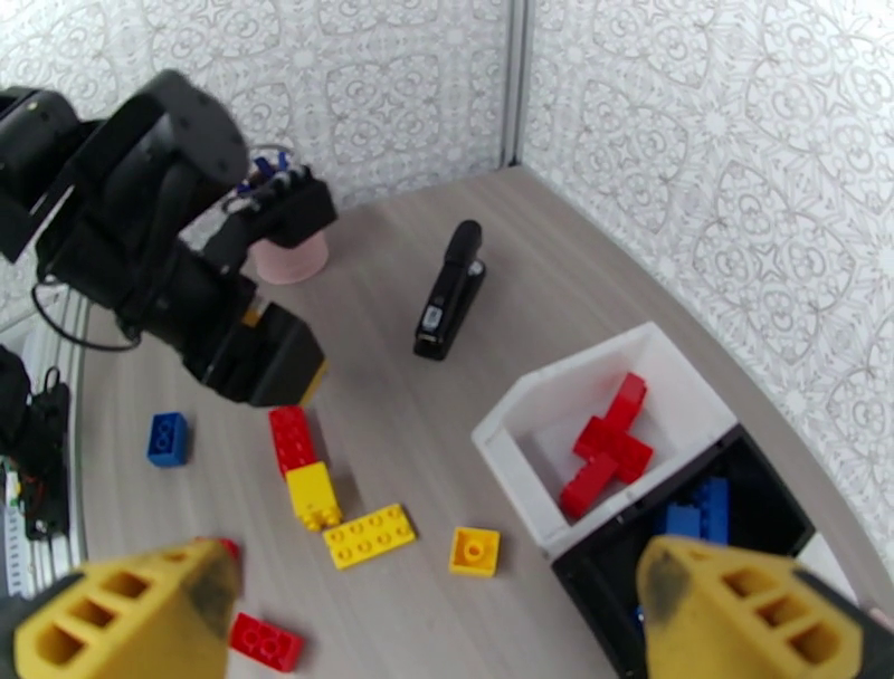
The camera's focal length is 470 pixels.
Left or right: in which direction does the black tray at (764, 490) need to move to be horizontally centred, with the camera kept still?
left
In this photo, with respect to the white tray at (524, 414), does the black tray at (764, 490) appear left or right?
right
